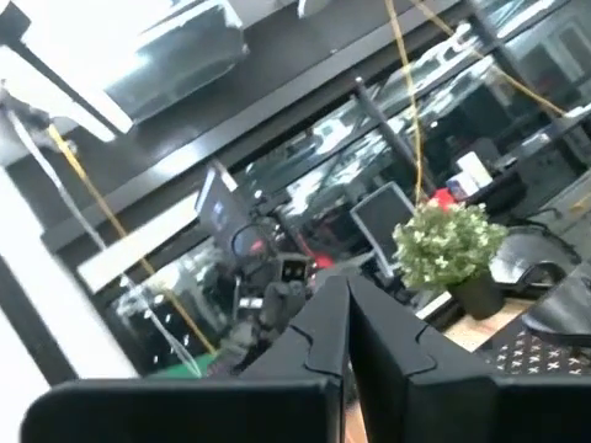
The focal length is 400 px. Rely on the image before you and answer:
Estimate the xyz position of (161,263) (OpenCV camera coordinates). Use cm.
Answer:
(-119.6, 38.1, 364.7)

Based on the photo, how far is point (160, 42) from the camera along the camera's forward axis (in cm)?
277.7

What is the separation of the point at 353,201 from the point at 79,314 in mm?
2558

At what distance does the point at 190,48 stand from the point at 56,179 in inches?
66.02

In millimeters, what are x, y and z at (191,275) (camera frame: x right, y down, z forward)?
(-933, 482, 3648)

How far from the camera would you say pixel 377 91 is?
12.897ft

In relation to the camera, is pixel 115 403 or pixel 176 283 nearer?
pixel 115 403

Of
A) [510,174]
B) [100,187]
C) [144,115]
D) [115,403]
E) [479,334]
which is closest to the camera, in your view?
[115,403]

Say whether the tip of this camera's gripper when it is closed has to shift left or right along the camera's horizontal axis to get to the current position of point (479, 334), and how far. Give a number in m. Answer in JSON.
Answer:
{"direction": "right", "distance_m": 0.289}

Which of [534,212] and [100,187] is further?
[534,212]

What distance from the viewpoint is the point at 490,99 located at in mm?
3883

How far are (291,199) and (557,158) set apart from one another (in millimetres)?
2820

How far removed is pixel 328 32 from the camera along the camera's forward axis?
3.80 m

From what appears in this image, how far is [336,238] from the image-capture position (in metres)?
3.83

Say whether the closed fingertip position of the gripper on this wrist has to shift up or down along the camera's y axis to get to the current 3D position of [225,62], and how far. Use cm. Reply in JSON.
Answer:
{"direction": "up", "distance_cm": 124.1}

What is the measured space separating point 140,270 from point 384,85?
2907 mm

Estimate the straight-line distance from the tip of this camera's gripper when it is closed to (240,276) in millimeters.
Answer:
591

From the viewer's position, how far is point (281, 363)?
0.06m

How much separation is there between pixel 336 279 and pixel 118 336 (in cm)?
392.2

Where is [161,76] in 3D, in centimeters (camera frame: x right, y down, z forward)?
(-95.6, -104.0, 290.4)

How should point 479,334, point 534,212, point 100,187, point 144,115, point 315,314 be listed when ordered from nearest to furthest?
1. point 315,314
2. point 479,334
3. point 144,115
4. point 100,187
5. point 534,212

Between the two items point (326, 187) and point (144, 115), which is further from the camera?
point (326, 187)

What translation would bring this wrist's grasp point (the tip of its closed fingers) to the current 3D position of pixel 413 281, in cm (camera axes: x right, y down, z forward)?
(18.8, 8.4, 57.2)

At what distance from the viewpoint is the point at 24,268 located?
121.32 inches

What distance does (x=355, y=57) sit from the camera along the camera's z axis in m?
3.83

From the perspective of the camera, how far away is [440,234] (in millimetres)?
646

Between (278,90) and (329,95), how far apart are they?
489 millimetres
